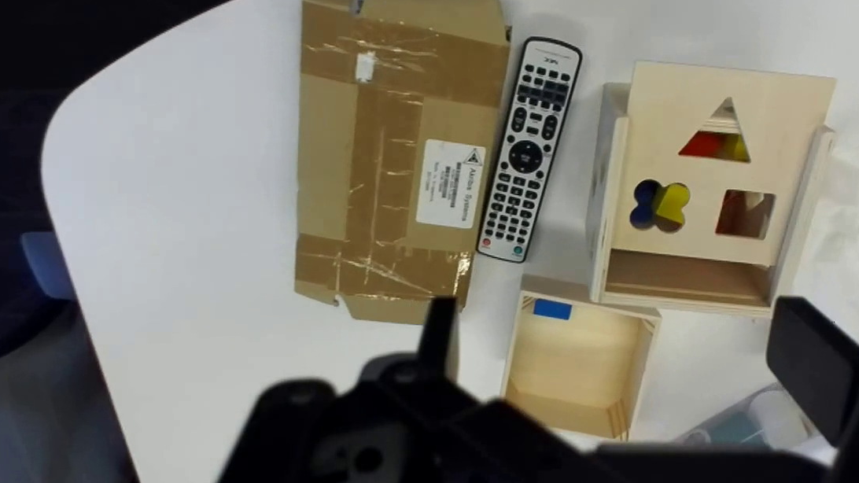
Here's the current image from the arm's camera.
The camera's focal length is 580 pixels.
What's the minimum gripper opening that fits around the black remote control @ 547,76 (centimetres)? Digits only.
4.7
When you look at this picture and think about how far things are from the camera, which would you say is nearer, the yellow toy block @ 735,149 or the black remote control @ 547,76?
yellow toy block
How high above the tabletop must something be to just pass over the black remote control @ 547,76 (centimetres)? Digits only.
2.7
